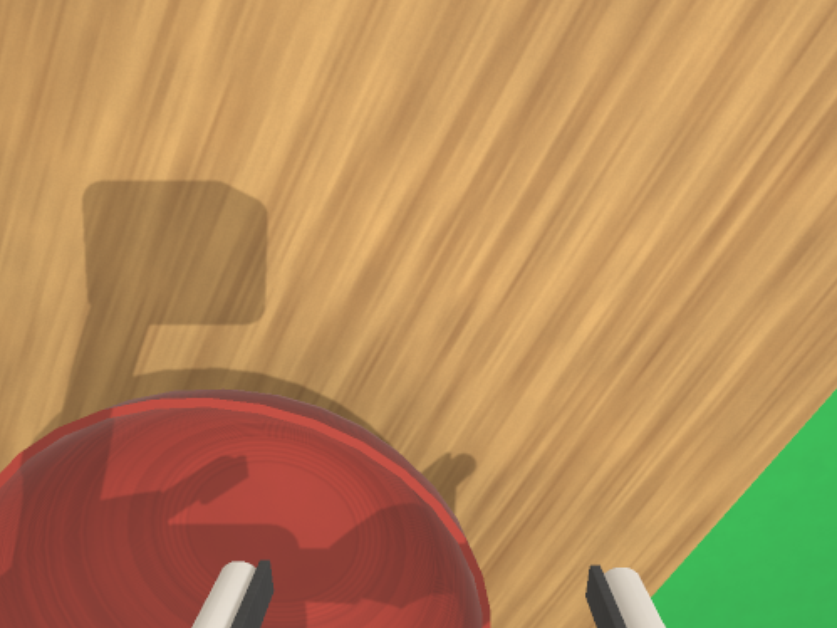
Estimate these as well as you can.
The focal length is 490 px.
<question>If the end effector travels 2 inches straight along where it's pointed, does it stop short of the spot at (473, 366)?</question>
<answer>Yes.</answer>
<question>Is the bowl @ (156, 536) less than 11 inches from where the fingers end?</question>
<answer>Yes.</answer>
<question>Please estimate the fingertips' distance from the spot at (656, 331).</question>
<answer>5.2 inches.</answer>
<question>Would a 6 inches advance of the TCP along its approach vector fall short of the spot at (614, 247)?</question>
<answer>No.</answer>
